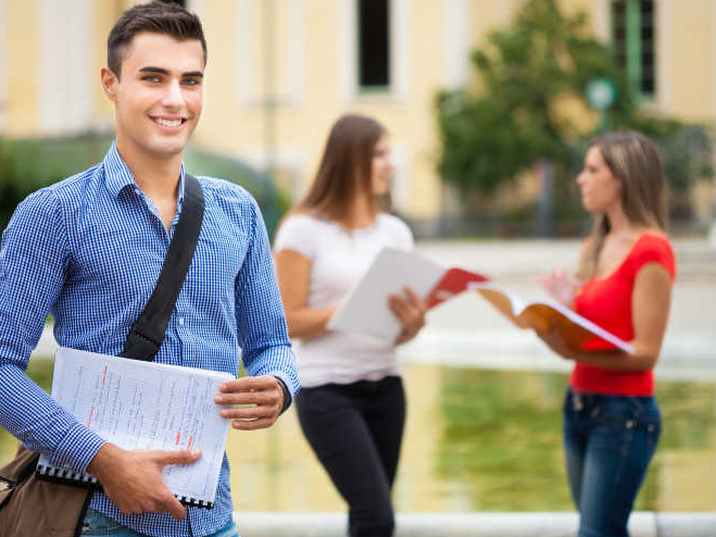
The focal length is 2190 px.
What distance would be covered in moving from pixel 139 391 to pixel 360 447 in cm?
301

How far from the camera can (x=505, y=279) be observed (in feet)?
108

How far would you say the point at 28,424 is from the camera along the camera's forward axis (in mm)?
4054

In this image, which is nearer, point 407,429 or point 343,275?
point 343,275

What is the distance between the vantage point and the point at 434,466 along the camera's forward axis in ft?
40.8

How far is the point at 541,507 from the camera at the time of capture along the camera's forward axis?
1063 centimetres

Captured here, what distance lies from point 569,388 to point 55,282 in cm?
308

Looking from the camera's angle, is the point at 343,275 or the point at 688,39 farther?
the point at 688,39

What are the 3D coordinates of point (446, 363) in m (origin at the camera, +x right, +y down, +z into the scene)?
(0.81, 0.88, 20.23)

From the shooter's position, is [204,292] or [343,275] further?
[343,275]

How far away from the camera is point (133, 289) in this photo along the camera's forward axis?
14.0ft

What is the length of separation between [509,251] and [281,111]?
1257cm

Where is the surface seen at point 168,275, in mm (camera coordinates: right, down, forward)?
(-369, 14, 4284)

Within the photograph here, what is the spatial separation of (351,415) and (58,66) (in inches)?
1840

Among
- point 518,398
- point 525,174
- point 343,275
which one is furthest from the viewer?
point 525,174

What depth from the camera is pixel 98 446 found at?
13.3ft

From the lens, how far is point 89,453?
4.05 m

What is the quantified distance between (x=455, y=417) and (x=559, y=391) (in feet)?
6.22

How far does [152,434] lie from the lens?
4.20 m

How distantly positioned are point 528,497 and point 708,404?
16.5ft

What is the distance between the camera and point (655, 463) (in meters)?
12.3

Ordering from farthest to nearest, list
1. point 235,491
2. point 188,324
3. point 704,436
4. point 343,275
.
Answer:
point 704,436
point 235,491
point 343,275
point 188,324

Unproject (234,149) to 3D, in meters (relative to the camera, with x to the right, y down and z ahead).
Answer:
(-3.02, -2.90, 53.40)
